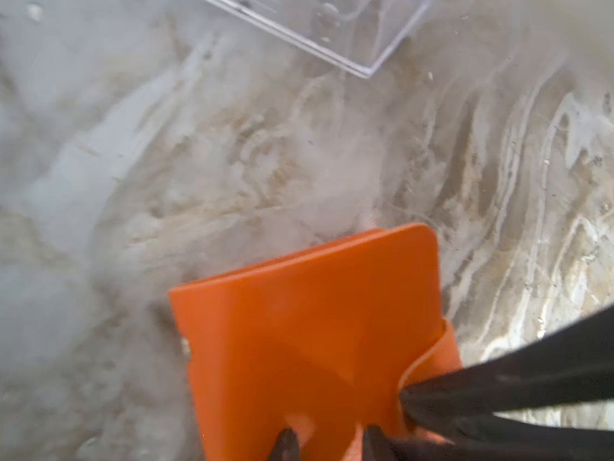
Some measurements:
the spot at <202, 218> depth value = 0.106 metres
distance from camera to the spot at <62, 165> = 0.097 metres
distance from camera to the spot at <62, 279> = 0.095 metres
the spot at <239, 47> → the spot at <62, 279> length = 0.075 metres
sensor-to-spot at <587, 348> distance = 0.066 metres
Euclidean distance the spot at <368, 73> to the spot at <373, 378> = 0.091 metres
